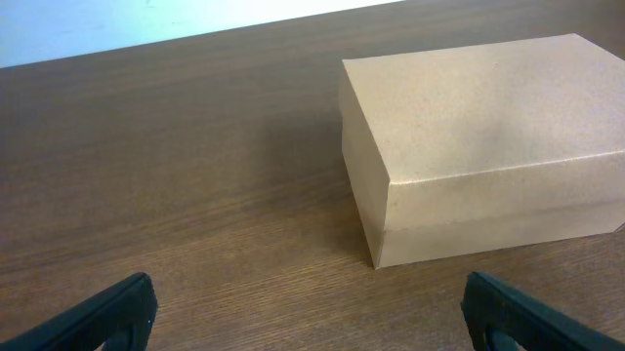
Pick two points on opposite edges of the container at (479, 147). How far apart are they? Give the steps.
Real size ~ 15.8 cm
Edge pixels: (476, 45), (499, 248)
Size in the image = sqrt((499 - 476)**2 + (248 - 45)**2) = 204 px
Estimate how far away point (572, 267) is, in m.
0.231
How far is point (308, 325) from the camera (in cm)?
21.4
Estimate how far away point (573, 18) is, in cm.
50.9
